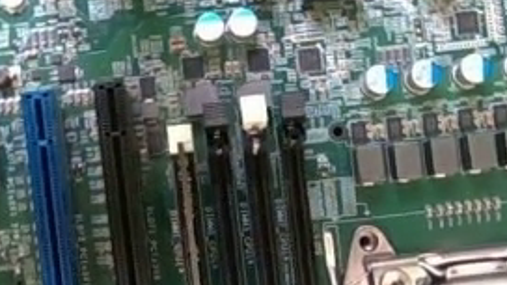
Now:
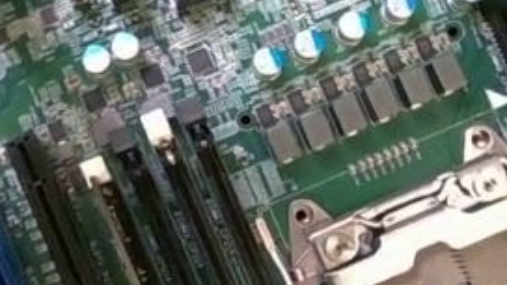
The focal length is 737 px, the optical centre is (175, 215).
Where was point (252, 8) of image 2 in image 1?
[377, 22]
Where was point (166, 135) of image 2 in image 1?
[260, 122]
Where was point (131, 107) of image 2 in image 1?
[228, 85]
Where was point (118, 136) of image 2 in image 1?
[212, 110]
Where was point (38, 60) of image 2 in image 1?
[149, 11]
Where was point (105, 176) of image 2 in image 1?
[189, 145]
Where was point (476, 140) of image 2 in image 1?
out of view
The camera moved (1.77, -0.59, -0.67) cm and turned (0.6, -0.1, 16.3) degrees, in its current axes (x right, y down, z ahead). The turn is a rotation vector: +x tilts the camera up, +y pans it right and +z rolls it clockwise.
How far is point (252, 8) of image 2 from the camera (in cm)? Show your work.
In image 1: (377, 22)
Lens distortion: small
Corrected for the turn = (377, 22) rotated by (-0.6, 0.1, -16.3) degrees = (317, -19)
Disparity in x = 317 − 252 = 65 px
Pixels from centre = 317 − 175 = 142 px
Depth = (focal length × move right − pixels from centre × move ahead) / disparity = (737 × 1.77 − 142 × (-0.67)) / 65 = (1304.49 − (-95.14)) / 65 = 1399.63 / 65 = 21.5 cm
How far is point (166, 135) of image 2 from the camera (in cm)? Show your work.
In image 1: (260, 122)
Lens distortion: small
Corrected for the turn = (260, 122) rotated by (-0.6, 0.1, -16.3) degrees = (233, 109)
Disparity in x = 233 − 166 = 67 px
Pixels from centre = 233 − 175 = 58 px
Depth = (focal length × move right − pixels from centre × move ahead) / disparity = (737 × 1.77 − 58 × (-0.67)) / 67 = (1304.49 − (-38.86)) / 67 = 1343.35 / 67 = 20.0 cm
